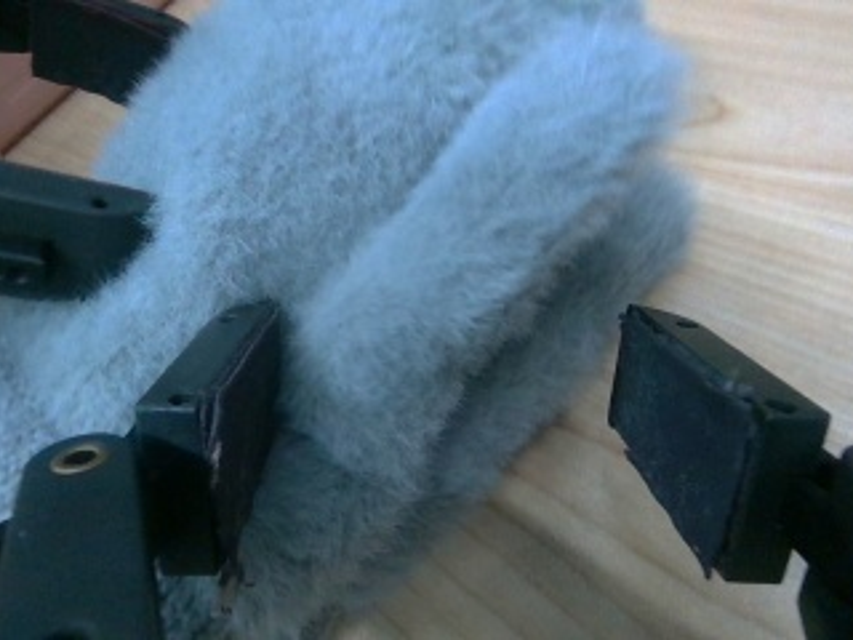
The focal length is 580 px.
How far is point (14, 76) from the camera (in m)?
0.230
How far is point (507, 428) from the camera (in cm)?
11.2
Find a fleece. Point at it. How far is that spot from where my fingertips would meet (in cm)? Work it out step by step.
Where the fingertips would meet: at (436, 353), depth ~ 11.2 cm
Fleece: at (393, 153), depth ~ 9.0 cm
Ahead = object depth - fingertip depth = 9.0 - 11.2 = -2.2 cm
Right of the fingertips ~ -0.8 cm
Down from the fingertips ~ -3.2 cm
Total distance = sqrt(ahead**2 + right**2 + down**2) = sqrt((-2.2)**2 + (-0.8)**2 + (-3.2)**2) = 4.0 cm
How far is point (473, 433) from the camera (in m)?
0.105
